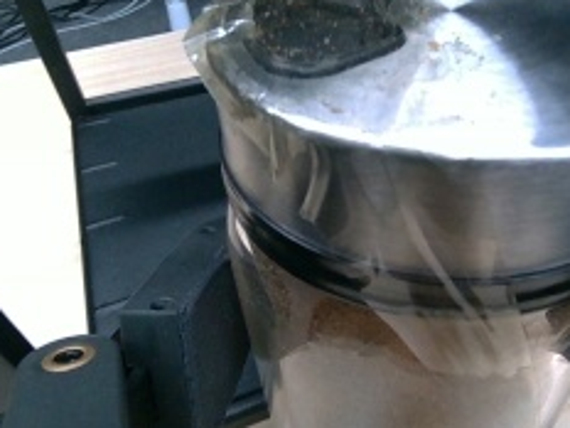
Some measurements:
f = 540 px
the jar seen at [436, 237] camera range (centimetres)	5
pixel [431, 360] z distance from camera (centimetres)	6
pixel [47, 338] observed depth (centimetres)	20
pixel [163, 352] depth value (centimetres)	7
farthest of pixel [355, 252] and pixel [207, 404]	pixel [207, 404]
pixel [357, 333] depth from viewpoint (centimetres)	6
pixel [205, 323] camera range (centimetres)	8
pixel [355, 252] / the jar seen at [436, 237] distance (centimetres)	1
